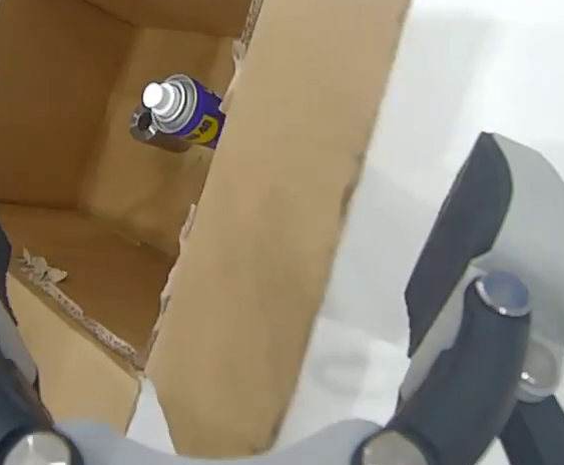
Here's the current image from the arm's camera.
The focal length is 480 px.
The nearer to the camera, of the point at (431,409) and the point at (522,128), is the point at (431,409).
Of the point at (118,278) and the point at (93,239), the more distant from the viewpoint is the point at (93,239).
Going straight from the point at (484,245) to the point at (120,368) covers 215 millimeters.
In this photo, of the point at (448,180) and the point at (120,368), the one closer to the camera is the point at (120,368).
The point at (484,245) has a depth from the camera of 83 millimeters.
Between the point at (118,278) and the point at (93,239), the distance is 90 millimeters.
